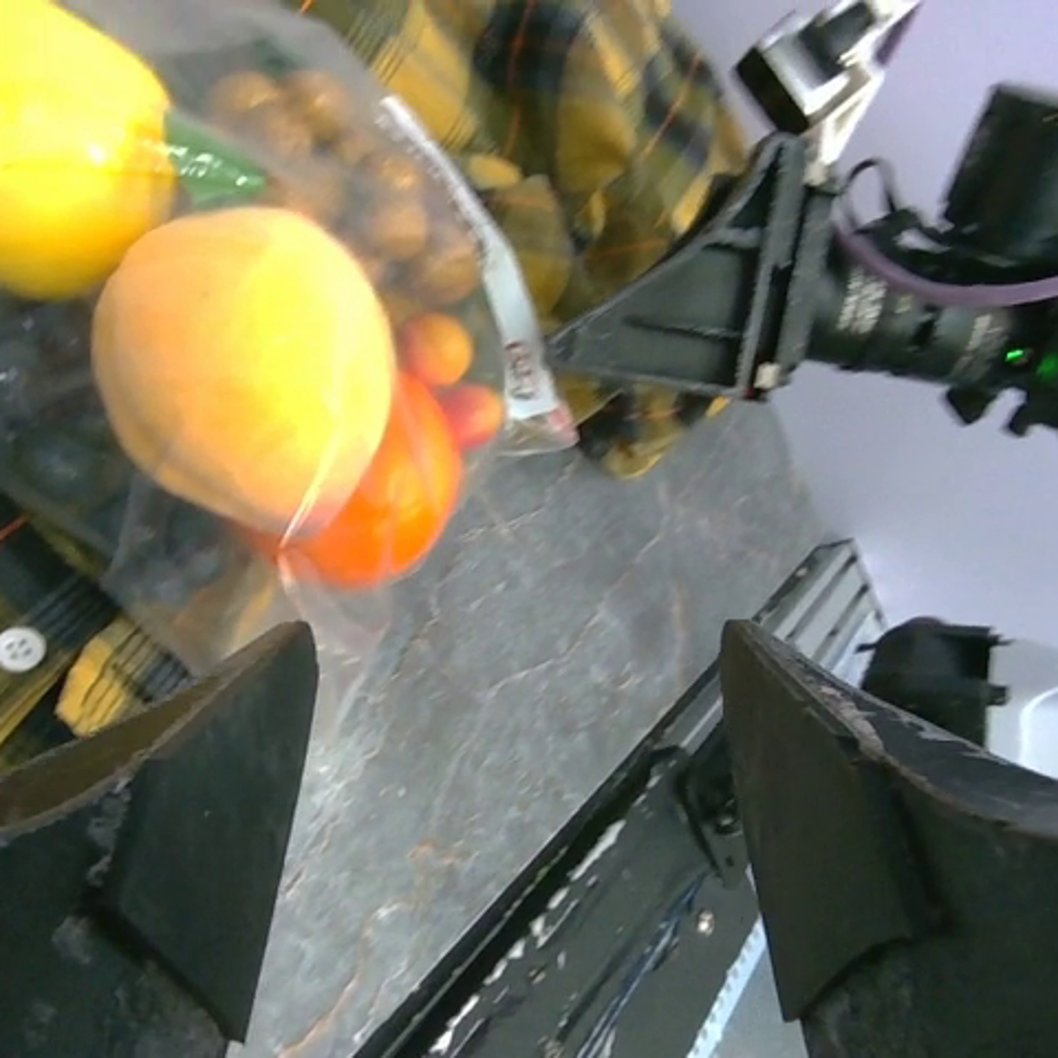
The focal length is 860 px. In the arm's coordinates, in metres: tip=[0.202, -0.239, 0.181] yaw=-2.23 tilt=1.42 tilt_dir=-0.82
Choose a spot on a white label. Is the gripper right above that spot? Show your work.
White label: at (530, 391)
Where the gripper would land: (93, 771)
Error right in the picture ≈ 0.123 m
Error up in the picture ≈ 0.170 m
Picture right, in the arm's axes = (cos(yaw), sin(yaw)) = (cos(-2.23), sin(-2.23)) = (-0.612, -0.790)
Picture up, in the arm's axes = (-sin(yaw), cos(yaw)) = (0.790, -0.612)
Move = error right × picture right + error up × picture up = 0.123 × (-0.612, -0.790) + 0.170 × (0.790, -0.612) = (0.059, -0.201) m
Target = tip + move = (0.202, -0.239) + (0.059, -0.201) = (0.261, -0.440) m
Length of the move = √(0.059² + (-0.201)²) = 0.209 m
Lined up (within 0.02 m)? 0.209 ≥ 0.02, so no
